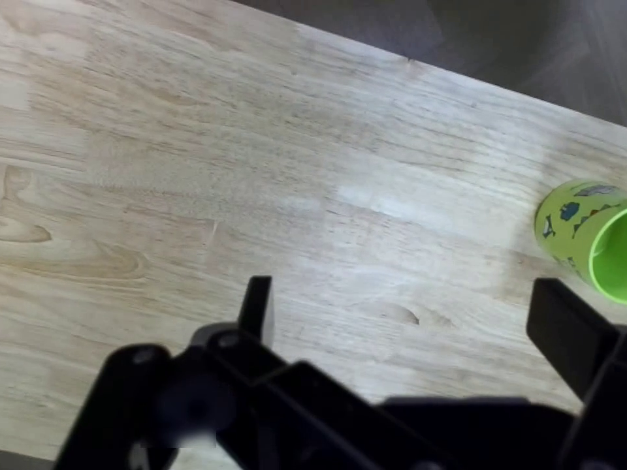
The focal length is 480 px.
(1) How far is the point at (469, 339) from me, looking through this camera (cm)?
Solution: Somewhere near 50.2 centimetres.
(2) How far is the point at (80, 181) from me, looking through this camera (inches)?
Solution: Looks like 17.6 inches.
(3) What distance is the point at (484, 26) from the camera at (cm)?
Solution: The point at (484, 26) sits about 108.1 centimetres away.
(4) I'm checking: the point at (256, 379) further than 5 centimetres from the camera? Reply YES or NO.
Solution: YES
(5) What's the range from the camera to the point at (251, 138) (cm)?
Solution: The depth is 43.7 centimetres.
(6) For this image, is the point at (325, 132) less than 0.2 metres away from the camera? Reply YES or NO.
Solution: NO
